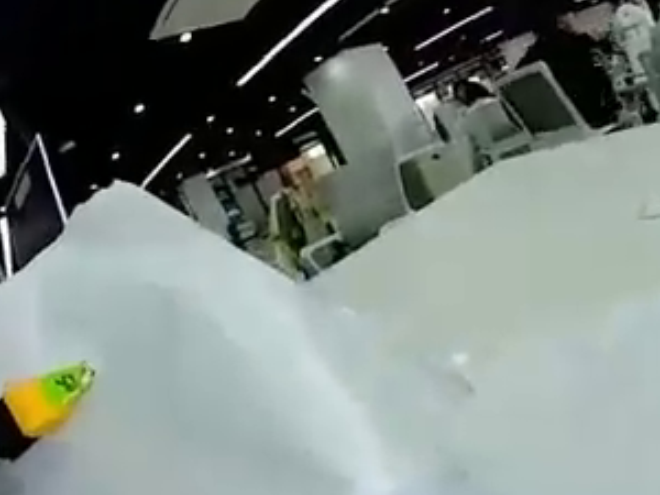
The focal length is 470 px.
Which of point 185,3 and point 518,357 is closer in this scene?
point 518,357

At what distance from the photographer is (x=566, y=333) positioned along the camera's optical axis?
0.233 m

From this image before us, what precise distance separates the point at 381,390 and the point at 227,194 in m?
5.202

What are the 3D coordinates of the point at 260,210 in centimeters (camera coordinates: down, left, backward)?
(-43.4, 77.8, -527.8)

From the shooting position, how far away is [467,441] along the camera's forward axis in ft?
0.601

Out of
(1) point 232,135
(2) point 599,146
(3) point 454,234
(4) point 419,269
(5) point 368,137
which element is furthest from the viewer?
(5) point 368,137

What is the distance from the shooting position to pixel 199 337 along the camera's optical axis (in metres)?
0.201

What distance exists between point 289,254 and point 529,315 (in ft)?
7.453

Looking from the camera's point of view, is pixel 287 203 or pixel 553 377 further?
pixel 287 203

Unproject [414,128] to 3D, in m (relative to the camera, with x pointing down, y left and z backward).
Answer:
(-1.677, -1.219, -6.308)

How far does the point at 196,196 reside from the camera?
5161 millimetres

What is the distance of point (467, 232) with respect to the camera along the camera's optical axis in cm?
55.3

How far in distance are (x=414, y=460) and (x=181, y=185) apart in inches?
209.11

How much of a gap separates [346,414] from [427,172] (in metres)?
3.483

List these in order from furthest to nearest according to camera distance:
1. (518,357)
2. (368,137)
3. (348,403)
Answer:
1. (368,137)
2. (518,357)
3. (348,403)

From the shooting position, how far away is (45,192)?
0.634 metres

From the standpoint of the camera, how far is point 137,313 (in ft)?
0.709

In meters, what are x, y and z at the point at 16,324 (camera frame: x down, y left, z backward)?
(0.040, 0.185, -0.228)

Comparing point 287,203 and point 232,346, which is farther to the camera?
point 287,203

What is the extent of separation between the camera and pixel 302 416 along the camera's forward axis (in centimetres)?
17.6

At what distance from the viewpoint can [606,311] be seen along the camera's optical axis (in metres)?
0.235

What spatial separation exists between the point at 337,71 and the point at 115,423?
6.487m

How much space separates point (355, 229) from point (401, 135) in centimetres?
405.1
